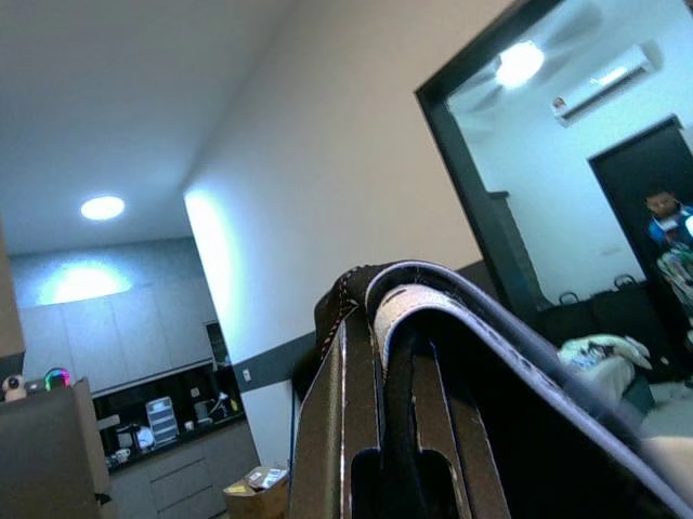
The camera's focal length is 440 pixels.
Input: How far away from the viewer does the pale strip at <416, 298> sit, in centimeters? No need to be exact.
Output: Roughly 8 cm from the viewpoint.
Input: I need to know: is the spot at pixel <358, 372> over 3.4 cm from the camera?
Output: yes
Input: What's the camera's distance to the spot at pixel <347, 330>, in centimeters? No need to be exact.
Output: About 8 cm.
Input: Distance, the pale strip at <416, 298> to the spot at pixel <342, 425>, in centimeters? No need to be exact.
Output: Roughly 3 cm in a straight line.
